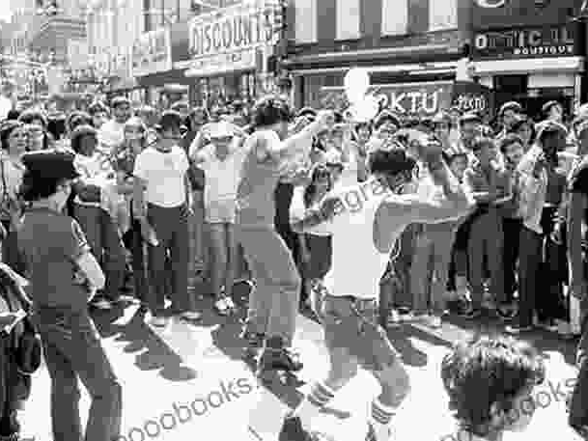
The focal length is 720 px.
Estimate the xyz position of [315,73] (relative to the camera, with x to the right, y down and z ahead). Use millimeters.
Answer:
(542, -3742, 18280)

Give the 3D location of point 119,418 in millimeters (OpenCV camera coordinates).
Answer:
(-882, 999, 3621)

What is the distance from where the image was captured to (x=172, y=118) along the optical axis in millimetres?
6280

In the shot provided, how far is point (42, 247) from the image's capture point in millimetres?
3348

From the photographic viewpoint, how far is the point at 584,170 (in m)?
4.04

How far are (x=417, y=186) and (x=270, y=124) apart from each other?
192 cm

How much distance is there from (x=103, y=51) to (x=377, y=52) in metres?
38.3

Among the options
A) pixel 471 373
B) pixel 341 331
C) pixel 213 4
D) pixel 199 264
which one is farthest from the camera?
pixel 213 4

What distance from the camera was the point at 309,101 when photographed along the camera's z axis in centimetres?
1853

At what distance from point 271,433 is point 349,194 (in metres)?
1.60

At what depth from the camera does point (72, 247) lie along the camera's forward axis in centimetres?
338

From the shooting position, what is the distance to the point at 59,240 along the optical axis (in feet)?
11.0

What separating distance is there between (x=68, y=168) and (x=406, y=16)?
46.4 ft

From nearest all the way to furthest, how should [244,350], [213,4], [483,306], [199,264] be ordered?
[244,350], [483,306], [199,264], [213,4]

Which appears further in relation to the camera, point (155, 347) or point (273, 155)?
point (155, 347)

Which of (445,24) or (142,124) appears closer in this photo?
(142,124)

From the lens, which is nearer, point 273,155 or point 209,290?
point 273,155

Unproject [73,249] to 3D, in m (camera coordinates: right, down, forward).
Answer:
(-1.04, 0.14, 3.38)

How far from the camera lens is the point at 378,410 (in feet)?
11.9

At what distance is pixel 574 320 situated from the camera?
5995 millimetres

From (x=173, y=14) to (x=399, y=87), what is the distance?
22.9 m

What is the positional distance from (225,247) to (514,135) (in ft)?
9.70

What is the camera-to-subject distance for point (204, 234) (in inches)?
301
